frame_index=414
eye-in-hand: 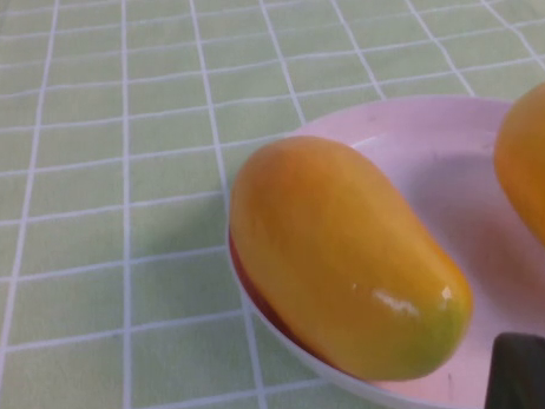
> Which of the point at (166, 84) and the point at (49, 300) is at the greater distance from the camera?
the point at (166, 84)
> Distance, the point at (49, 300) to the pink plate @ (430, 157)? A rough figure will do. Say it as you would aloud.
nineteen centimetres
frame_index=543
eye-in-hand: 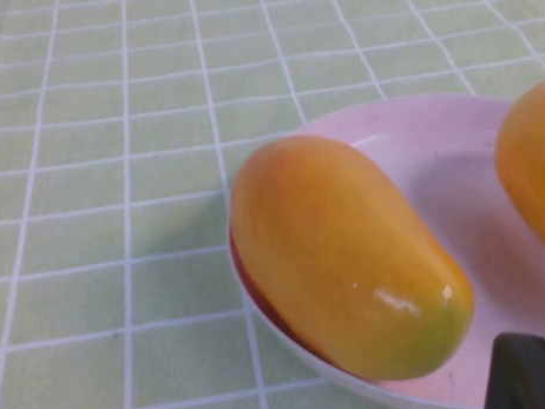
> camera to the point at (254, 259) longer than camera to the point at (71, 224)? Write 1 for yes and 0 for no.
0
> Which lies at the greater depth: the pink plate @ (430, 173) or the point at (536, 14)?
the point at (536, 14)
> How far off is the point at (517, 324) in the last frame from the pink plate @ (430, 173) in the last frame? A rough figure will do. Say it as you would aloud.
nine centimetres
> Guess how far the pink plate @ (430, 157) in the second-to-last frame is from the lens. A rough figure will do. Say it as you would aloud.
thirty-five centimetres
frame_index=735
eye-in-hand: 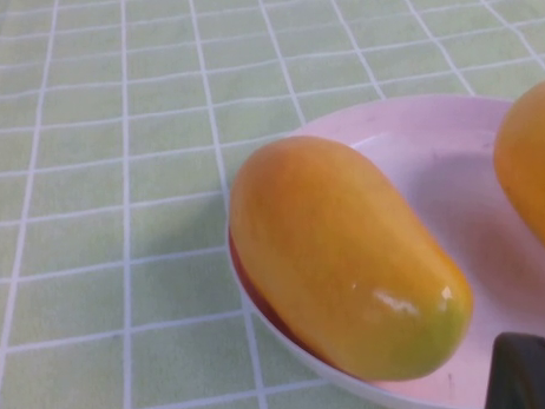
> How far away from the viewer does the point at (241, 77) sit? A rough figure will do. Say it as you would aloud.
forty-two centimetres
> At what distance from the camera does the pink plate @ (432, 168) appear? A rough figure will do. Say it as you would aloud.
thirty-four centimetres
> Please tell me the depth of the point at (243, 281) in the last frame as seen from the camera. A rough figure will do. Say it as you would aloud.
twenty-seven centimetres
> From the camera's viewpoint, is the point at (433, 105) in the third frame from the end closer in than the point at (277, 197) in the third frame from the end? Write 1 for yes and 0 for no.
0
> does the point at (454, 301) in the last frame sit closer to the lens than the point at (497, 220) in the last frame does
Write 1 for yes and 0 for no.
1
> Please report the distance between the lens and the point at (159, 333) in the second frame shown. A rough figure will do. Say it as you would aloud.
twenty-seven centimetres
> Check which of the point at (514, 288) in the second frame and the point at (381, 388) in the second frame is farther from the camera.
the point at (514, 288) in the second frame
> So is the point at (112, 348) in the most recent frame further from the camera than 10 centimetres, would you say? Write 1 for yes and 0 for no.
1
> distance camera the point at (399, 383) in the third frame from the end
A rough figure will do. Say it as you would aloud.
twenty-five centimetres
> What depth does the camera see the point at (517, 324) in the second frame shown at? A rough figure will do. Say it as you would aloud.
twenty-six centimetres
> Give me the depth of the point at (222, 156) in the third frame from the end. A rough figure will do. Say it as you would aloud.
thirty-six centimetres
